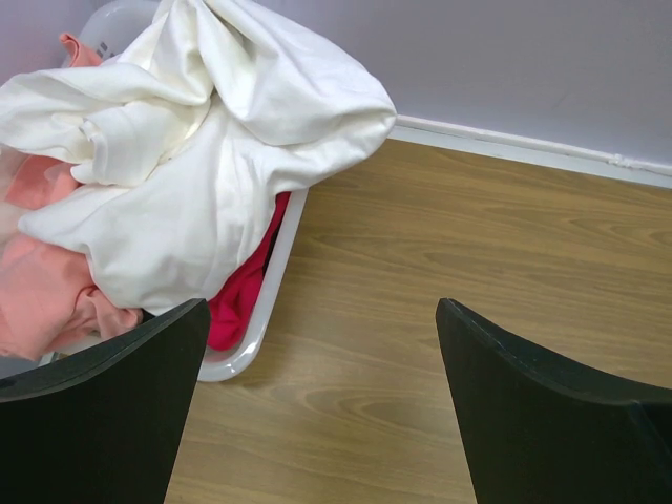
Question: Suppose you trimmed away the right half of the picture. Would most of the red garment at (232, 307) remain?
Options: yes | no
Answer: yes

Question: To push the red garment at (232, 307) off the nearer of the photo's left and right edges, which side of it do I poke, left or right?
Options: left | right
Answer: right

